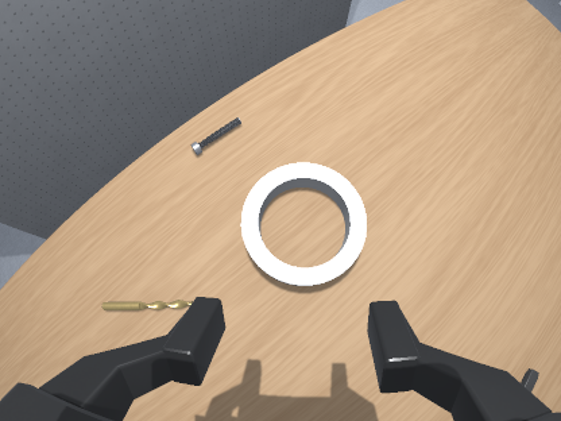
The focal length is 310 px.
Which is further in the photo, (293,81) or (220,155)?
(293,81)

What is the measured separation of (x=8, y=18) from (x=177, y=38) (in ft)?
1.21

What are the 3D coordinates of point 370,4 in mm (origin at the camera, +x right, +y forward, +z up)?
(401, 1218, 972)

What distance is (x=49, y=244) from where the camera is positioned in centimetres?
27.8

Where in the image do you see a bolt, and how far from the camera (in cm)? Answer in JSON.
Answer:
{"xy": [216, 135], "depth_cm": 29.7}

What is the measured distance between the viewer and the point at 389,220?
0.917 feet

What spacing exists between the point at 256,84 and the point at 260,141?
0.07 metres

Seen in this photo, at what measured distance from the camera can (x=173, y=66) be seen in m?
0.65

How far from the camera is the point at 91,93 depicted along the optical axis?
1.794 feet

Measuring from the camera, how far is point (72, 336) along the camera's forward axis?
253 millimetres

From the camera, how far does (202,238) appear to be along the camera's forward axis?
0.914 feet

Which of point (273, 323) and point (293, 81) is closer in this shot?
point (273, 323)

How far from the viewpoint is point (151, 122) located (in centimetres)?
75.8

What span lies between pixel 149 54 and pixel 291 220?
534mm

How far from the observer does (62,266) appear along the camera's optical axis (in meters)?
0.27

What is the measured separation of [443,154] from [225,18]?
0.59 meters

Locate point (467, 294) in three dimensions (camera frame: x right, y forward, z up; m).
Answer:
(0.177, 0.258, -0.085)
